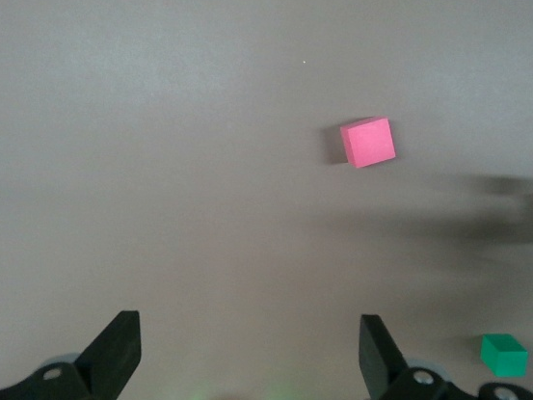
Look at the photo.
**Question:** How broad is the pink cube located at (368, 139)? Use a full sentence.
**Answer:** The estimated width of the pink cube located at (368, 139) is 67 mm.

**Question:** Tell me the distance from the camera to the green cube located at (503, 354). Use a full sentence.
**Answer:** The estimated depth of the green cube located at (503, 354) from the camera is 624 mm.

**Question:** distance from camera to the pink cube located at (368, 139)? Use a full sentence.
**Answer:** The distance from the camera to the pink cube located at (368, 139) is 536 mm.

